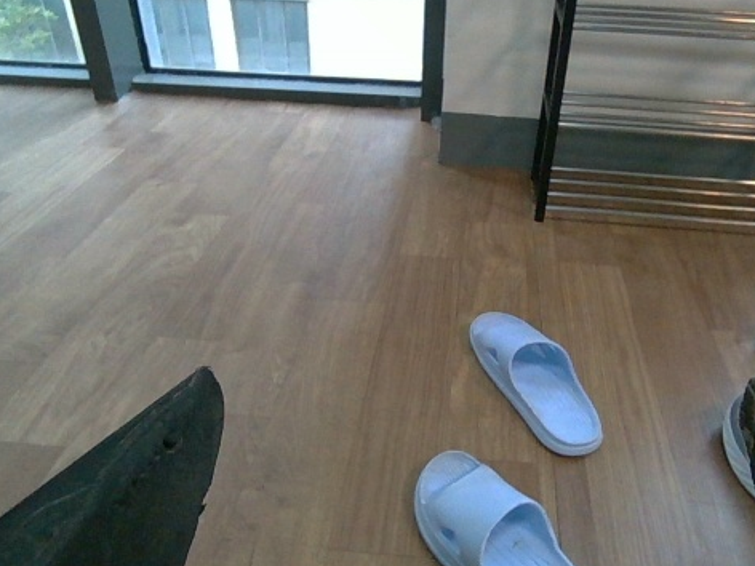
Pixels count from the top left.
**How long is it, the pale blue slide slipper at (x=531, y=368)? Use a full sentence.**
The longest measurement of the pale blue slide slipper at (x=531, y=368) is around 21.7 centimeters.

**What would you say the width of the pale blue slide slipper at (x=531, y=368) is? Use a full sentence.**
The physical width of the pale blue slide slipper at (x=531, y=368) comes out to 8.8 centimeters.

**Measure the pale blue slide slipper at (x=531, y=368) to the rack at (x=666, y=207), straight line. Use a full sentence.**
The Euclidean distance from the pale blue slide slipper at (x=531, y=368) to the rack at (x=666, y=207) measures 57.2 centimeters.

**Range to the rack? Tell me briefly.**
The depth of the rack is 118.8 centimeters.

